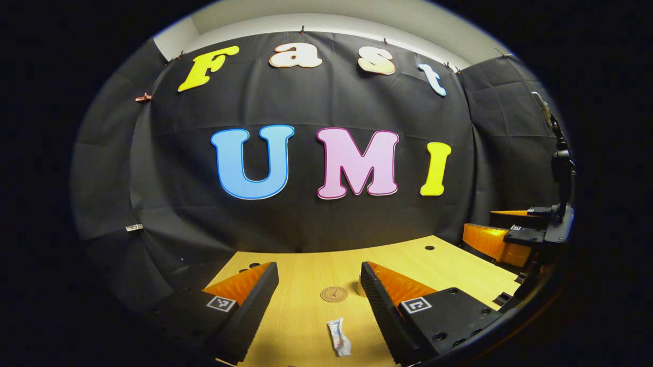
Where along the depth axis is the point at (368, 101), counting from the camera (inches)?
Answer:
25.5 inches
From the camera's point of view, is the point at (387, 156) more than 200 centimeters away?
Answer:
No
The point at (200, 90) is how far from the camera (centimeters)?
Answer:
52.0 centimeters
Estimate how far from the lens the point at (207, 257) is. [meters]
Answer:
0.597 meters
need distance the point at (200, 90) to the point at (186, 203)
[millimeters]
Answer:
613 millimeters
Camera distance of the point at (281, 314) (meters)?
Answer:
0.337 meters
